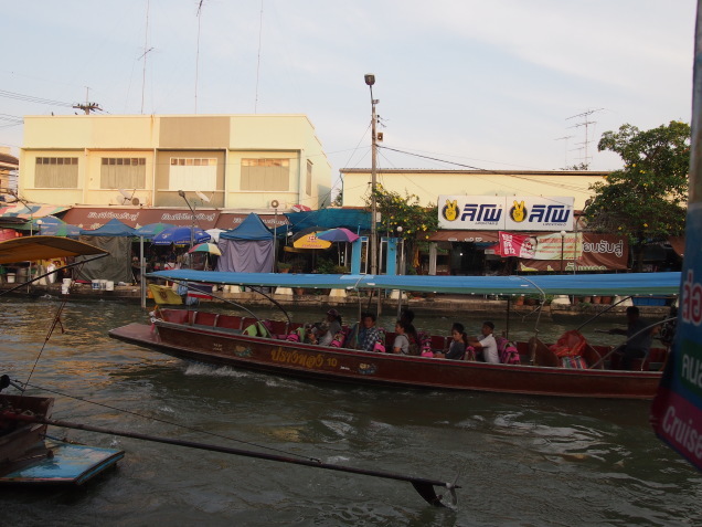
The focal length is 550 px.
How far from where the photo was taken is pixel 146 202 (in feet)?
81.7

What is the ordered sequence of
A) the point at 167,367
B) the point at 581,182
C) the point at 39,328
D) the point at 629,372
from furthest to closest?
1. the point at 581,182
2. the point at 39,328
3. the point at 167,367
4. the point at 629,372

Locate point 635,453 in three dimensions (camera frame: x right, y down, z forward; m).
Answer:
(3.73, 2.49, 7.14)

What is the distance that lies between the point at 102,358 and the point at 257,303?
899 centimetres

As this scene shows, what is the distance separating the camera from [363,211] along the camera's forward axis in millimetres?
20452

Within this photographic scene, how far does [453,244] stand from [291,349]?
14.6 metres

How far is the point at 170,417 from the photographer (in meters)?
7.90

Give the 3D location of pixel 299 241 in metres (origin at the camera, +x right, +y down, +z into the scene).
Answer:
(-1.86, -0.80, 19.75)

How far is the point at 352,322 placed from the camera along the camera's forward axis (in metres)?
17.5

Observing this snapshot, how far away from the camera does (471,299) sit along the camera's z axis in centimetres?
1989

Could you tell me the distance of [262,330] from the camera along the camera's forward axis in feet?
33.1

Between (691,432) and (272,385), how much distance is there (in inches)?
329

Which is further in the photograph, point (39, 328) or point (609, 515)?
point (39, 328)

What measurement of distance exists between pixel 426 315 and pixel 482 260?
5265 millimetres

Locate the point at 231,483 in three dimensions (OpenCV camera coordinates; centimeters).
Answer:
(-129, 237, 588)

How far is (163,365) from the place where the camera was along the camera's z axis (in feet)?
36.1

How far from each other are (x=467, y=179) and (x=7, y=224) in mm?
19080

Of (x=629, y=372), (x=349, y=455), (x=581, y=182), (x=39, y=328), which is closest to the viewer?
(x=349, y=455)

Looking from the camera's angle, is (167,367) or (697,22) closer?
(697,22)

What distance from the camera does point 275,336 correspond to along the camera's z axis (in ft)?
34.1

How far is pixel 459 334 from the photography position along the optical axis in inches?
347

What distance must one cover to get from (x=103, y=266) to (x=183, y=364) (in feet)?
42.3

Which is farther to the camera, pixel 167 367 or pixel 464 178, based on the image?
pixel 464 178
